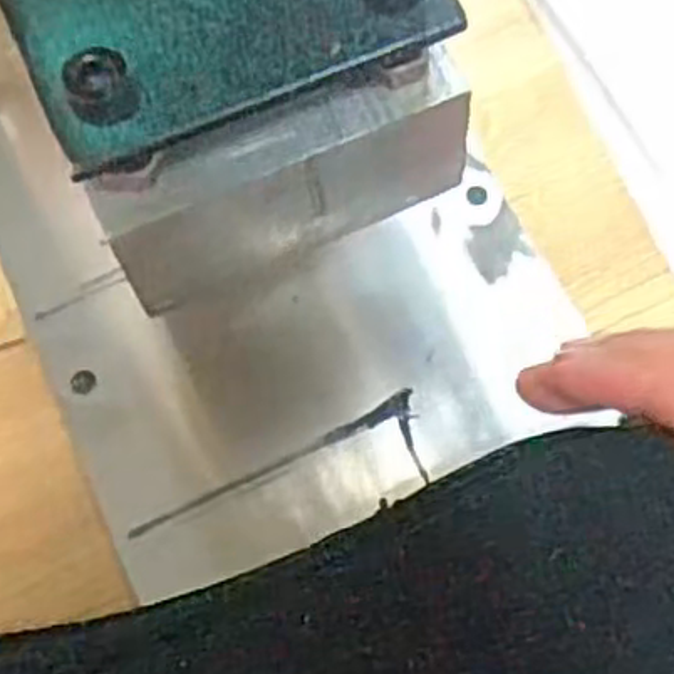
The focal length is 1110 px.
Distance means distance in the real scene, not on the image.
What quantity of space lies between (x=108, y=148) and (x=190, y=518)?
0.433ft

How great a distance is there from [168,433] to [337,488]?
0.166ft

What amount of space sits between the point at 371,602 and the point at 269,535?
0.044 metres

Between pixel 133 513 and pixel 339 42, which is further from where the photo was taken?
pixel 133 513

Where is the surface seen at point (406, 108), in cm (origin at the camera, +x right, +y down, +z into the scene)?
(1.5, -4.8, 23.2)

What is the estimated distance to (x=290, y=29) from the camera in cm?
21.3

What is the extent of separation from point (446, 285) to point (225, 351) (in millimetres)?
68

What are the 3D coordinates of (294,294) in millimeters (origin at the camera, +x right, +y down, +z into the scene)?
(-12, -13, 331)

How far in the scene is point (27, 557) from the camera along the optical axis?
30.8cm

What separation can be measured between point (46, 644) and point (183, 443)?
66 millimetres

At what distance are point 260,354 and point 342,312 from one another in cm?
2.7

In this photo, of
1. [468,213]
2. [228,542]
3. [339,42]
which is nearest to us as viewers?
[339,42]

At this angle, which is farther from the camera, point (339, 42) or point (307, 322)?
point (307, 322)

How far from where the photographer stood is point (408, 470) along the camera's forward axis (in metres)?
0.307

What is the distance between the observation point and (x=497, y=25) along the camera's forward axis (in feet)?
1.197

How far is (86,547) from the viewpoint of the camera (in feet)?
1.007

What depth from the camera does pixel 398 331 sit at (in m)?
0.326

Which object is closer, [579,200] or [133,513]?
[133,513]

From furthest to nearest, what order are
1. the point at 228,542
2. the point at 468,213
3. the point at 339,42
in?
the point at 468,213 → the point at 228,542 → the point at 339,42

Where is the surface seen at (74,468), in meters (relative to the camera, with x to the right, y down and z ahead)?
(-0.072, 0.036, 0.315)

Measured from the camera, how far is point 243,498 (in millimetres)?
309

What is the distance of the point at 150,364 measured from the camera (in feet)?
1.068

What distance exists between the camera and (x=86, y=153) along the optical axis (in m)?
0.205
